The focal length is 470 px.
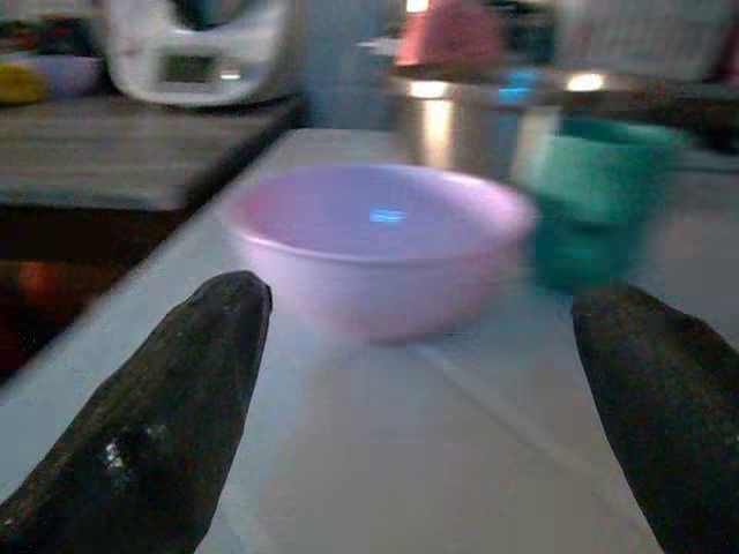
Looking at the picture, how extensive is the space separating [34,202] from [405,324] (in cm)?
38.9

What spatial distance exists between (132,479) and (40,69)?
99.9cm

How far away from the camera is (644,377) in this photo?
2.89 inches

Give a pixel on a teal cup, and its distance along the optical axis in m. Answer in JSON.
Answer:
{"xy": [596, 201], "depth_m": 0.221}

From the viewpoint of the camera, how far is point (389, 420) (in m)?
0.18

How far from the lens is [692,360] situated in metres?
0.07

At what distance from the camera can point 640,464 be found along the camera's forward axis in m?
0.07

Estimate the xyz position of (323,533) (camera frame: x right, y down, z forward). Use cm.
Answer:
(-1.4, 7.9, 13.7)

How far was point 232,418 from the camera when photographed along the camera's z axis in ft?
0.25

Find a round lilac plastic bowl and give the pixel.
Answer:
[377,246]

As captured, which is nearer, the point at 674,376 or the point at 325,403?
the point at 674,376

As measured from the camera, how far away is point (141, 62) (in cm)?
72.4

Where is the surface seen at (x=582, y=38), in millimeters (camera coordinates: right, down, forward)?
(277, -302, 609)

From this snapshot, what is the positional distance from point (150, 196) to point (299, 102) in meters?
0.54

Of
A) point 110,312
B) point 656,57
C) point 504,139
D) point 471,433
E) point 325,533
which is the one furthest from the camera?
point 656,57

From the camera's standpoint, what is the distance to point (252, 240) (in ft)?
0.59

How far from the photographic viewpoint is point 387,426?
17.5 cm

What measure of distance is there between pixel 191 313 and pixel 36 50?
1.10 meters

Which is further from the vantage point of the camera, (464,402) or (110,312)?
(110,312)
